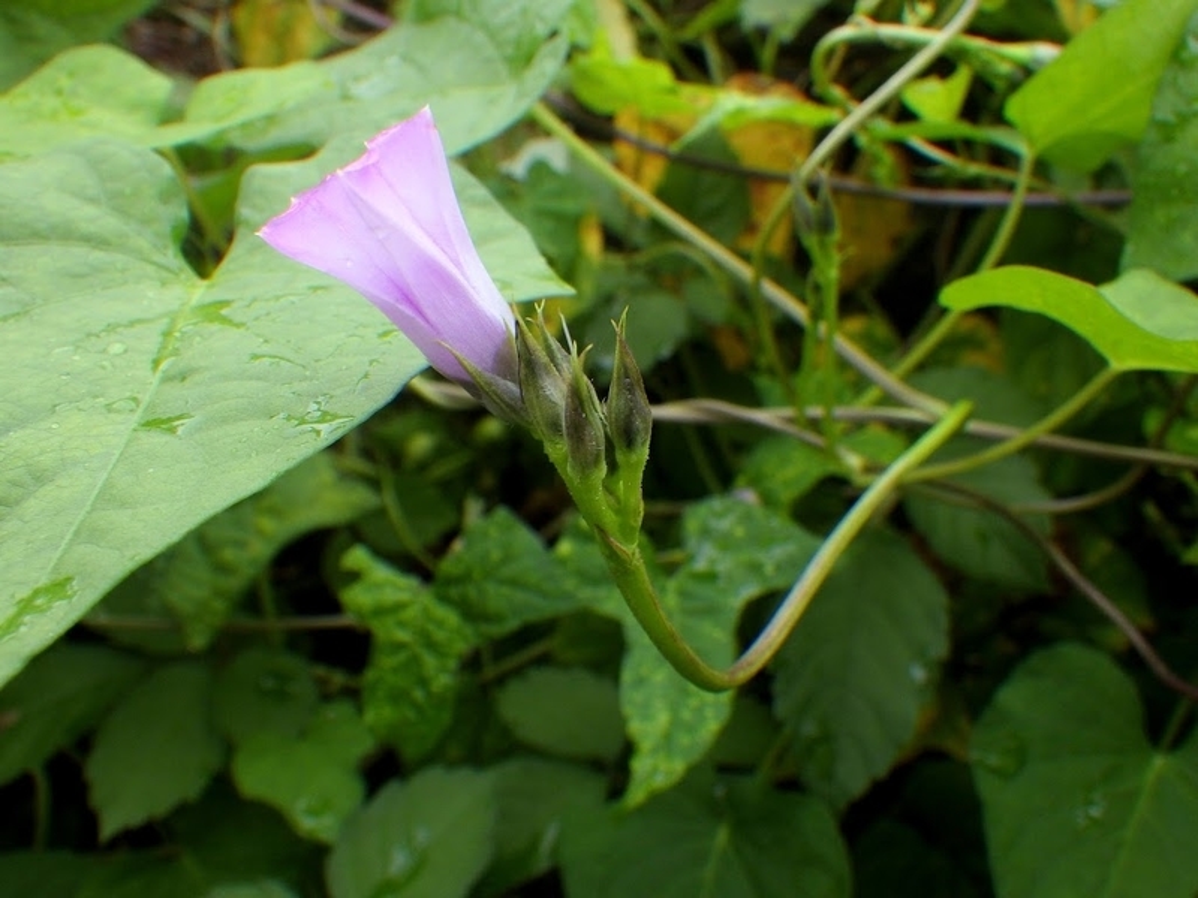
Is it the flower corolla tube or the curved stem near x=730, y=262 that's farther from the camera?
=> From the camera's viewpoint, the farther of the flower corolla tube and the curved stem near x=730, y=262 is the curved stem.
How much is the width of the curved stem near x=730, y=262 in cm?
=> The true width of the curved stem near x=730, y=262 is 0.2 centimetres.
How far off is the hairy stem near x=800, y=591 from whoever took this picture in cm?
=> The hairy stem near x=800, y=591 appears at a camera distance of 11.5 centimetres.
From this vantage point, how far off is the green flower bud cluster in cm?
=> Measured from the camera, the green flower bud cluster is 9.3 centimetres away.
